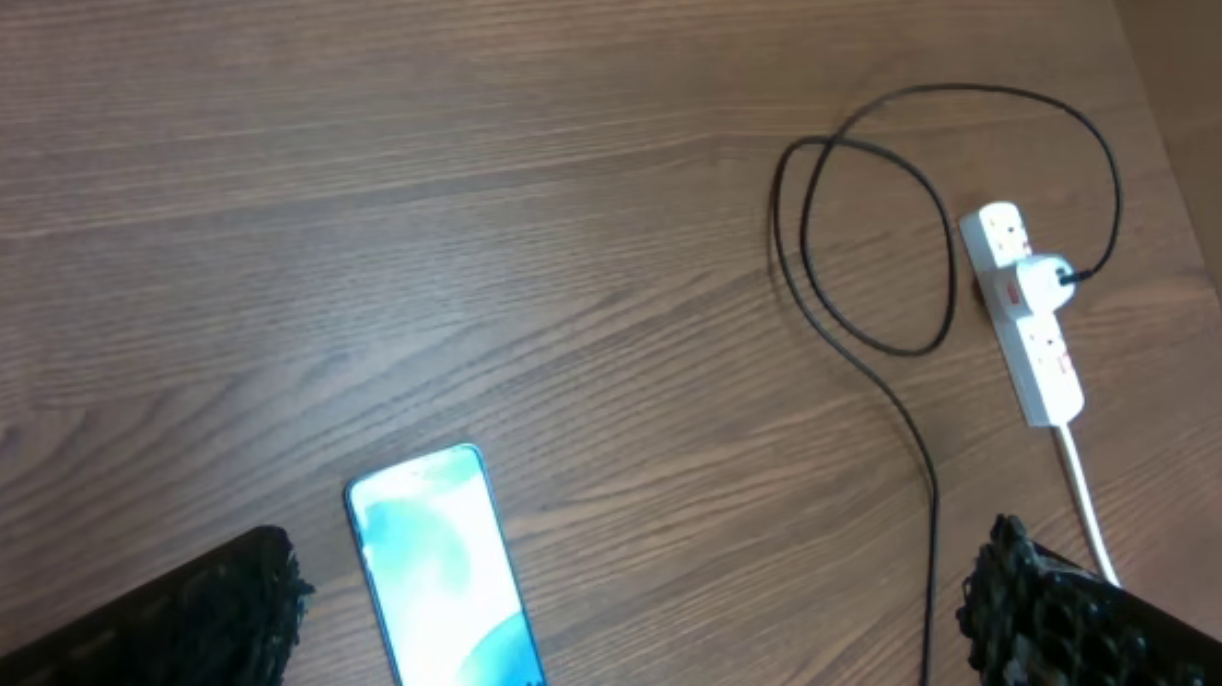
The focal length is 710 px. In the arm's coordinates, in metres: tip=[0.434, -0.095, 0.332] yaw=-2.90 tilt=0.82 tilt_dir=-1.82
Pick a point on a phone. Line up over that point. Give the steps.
Phone: at (453, 619)
Spot straight below the gripper: (364, 507)
Gap right in the image ≈ 0.052 m
Gap up in the image ≈ -0.060 m
Image right, in the arm's axes = (cos(yaw), sin(yaw)) = (cos(-2.90), sin(-2.90)) = (-0.971, -0.239)
Image up, in the arm's axes = (-sin(yaw), cos(yaw)) = (0.239, -0.971)
Move = gap right × image right + gap up × image up = 0.052 × (-0.971, -0.239) + (-0.060) × (0.239, -0.971) = (-0.065, 0.046) m
New position = tip + move = (0.434, -0.095) + (-0.065, 0.046) = (0.369, -0.049) m
Distance to move = √((-0.065)² + 0.046²) = 0.080 m
Already lined up (within 0.02 m)? 0.080 ≥ 0.02, so no
